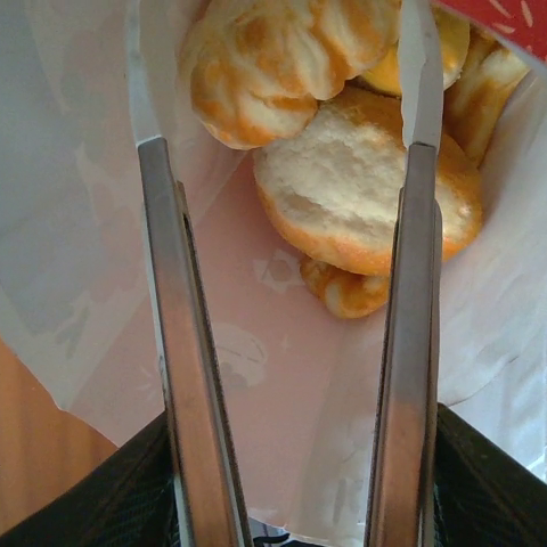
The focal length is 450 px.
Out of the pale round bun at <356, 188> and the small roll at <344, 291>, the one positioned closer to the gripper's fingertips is the pale round bun.
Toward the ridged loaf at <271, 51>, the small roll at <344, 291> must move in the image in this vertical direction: up.
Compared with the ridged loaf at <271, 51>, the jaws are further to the right in the image.
